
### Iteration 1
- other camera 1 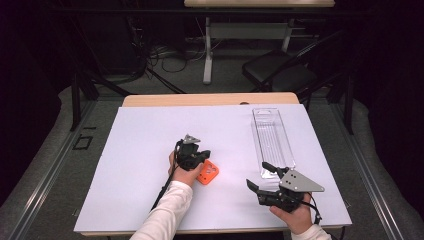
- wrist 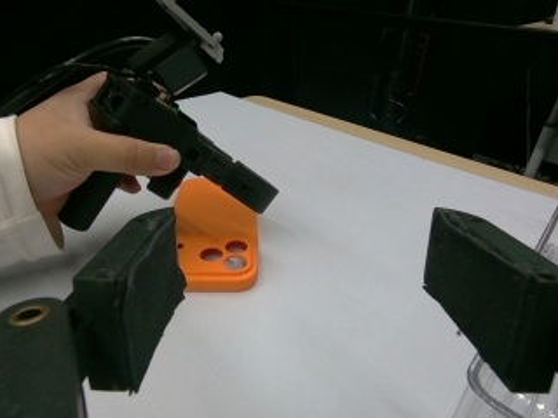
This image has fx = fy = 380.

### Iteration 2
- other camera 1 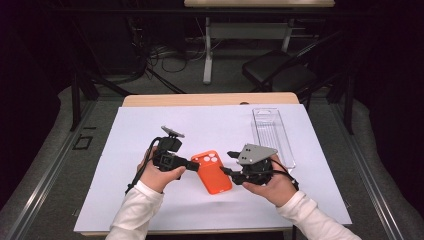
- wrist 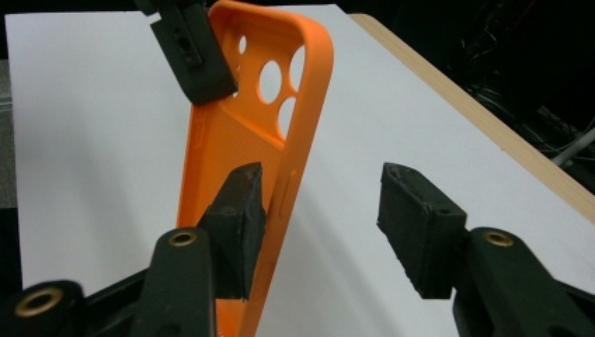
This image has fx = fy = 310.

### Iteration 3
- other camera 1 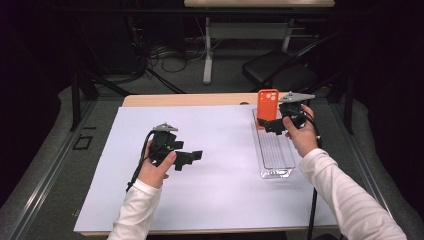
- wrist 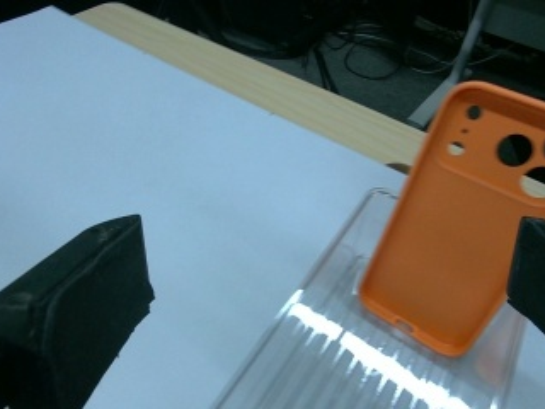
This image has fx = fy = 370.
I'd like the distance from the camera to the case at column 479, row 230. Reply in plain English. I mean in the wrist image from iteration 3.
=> I'd say 19.1 centimetres.
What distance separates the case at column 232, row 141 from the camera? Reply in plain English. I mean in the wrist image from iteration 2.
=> Approximately 14.5 centimetres.
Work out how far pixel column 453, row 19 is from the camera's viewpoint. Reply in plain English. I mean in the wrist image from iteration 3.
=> 166.8 centimetres or so.
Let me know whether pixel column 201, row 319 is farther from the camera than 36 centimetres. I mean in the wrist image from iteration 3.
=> no
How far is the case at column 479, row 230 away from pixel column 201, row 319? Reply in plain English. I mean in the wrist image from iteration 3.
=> Around 18.0 centimetres.
